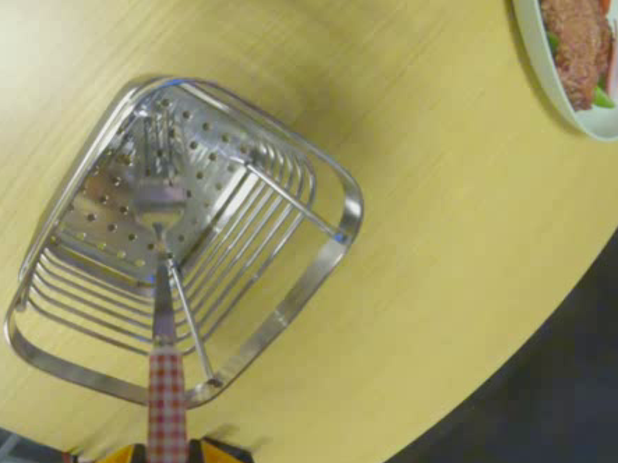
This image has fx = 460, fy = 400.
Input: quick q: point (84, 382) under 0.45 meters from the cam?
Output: Yes.
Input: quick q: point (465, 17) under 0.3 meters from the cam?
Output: Yes.
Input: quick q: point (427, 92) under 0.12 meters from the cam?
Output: No.
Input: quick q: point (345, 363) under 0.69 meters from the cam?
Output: Yes.
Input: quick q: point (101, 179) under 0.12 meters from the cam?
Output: No.
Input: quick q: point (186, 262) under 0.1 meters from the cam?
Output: No.
